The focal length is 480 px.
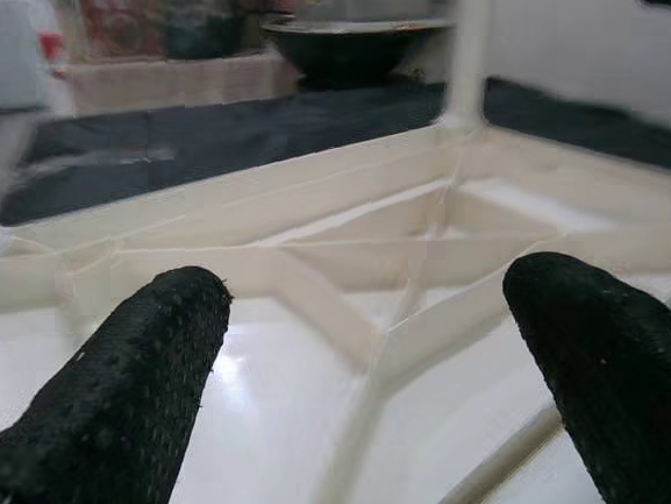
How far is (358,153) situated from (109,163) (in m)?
0.28

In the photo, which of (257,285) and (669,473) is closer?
(669,473)

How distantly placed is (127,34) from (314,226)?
0.94 meters

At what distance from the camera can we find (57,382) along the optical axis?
2.43 inches

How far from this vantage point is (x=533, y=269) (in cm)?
9.4

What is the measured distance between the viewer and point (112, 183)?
0.47 meters

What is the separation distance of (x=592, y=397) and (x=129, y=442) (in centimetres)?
7.0

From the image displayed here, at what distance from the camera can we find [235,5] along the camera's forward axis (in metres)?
1.16

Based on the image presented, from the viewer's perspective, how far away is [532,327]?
0.09m

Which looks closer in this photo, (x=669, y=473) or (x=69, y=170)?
(x=669, y=473)

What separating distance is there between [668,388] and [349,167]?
38.3 cm

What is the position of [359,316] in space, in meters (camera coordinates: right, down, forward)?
(0.013, 0.033, 0.245)

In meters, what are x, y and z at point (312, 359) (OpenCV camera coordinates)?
(-0.012, 0.056, 0.247)

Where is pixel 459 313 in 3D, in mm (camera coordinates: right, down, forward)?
(66, 33, 250)

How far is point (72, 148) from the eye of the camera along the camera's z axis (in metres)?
0.57

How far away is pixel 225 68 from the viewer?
1.14 meters

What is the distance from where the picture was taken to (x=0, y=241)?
11.51 inches

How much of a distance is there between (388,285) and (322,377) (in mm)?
82

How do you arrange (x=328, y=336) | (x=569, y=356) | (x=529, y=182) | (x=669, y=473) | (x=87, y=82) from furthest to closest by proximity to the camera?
(x=87, y=82)
(x=529, y=182)
(x=328, y=336)
(x=569, y=356)
(x=669, y=473)

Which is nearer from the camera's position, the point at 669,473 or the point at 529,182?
the point at 669,473

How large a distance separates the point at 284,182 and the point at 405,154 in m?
0.13

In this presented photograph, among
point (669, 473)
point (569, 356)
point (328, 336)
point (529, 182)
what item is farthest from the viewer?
point (529, 182)

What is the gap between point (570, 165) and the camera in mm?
429
